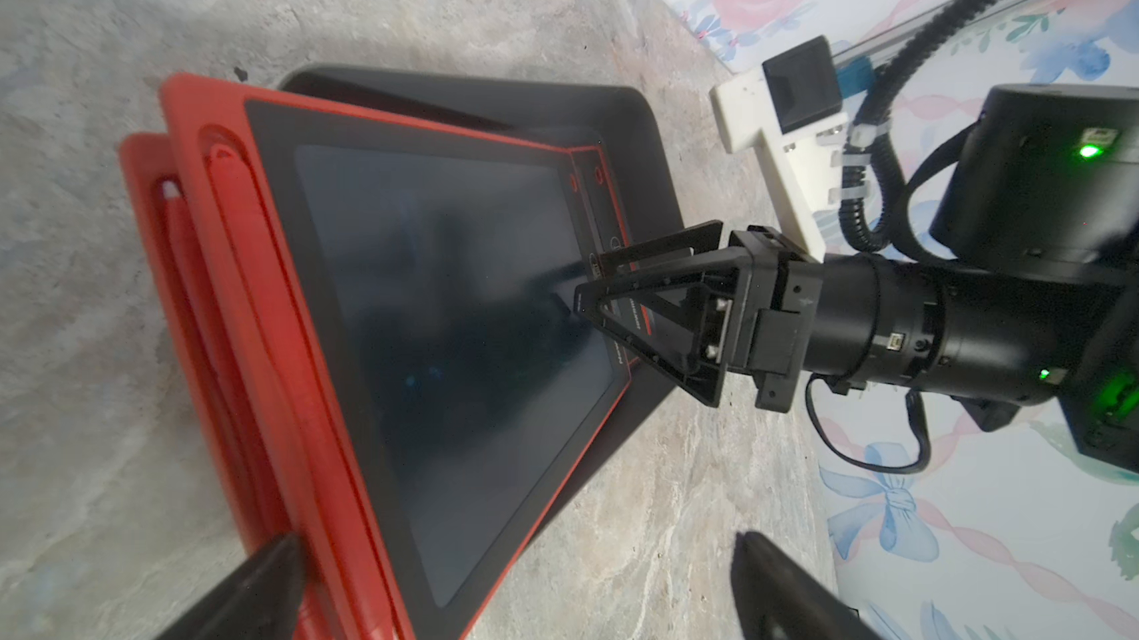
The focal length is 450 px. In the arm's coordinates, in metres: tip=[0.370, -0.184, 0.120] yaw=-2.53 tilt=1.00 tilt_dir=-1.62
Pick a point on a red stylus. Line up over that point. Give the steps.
Red stylus: pixel (251, 241)
Going straight down, the gripper lands at: (433, 526)
Error right in the image: about -0.053 m
Error up in the image: about 0.058 m
Image right, in the arm's axes = (cos(yaw), sin(yaw)) = (cos(-2.53), sin(-2.53)) = (-0.819, -0.574)
Image up, in the arm's axes = (-sin(yaw), cos(yaw)) = (0.574, -0.819)
Move = error right * image right + error up * image up = -0.053 * (-0.819, -0.574) + 0.058 * (0.574, -0.819) = (0.077, -0.017) m
Goal = tip + move = (0.370, -0.184) + (0.077, -0.017) = (0.447, -0.201) m
Length of the move = sqrt(0.077^2 + (-0.017)^2) = 0.079 m
Lined up before moving (within 0.02 m)? 0.079 >= 0.02, so no
